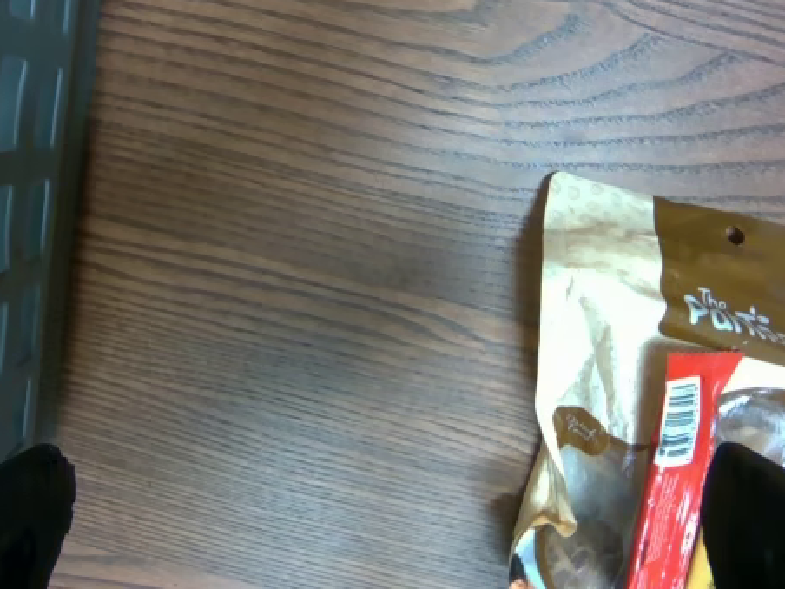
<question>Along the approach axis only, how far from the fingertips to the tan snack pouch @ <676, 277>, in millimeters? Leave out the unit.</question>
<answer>123</answer>
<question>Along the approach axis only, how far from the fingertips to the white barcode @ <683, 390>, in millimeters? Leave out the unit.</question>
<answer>91</answer>
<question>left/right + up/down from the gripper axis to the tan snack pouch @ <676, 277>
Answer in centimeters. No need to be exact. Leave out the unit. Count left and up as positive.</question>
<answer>-12, -2</answer>
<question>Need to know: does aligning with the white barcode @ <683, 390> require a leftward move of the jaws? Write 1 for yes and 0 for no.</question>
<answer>0</answer>
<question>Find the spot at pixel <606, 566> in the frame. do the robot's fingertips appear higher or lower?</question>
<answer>higher</answer>
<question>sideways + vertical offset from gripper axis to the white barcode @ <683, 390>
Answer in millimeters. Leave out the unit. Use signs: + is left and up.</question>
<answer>-110, -50</answer>
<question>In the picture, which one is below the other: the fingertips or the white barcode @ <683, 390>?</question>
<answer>the fingertips</answer>
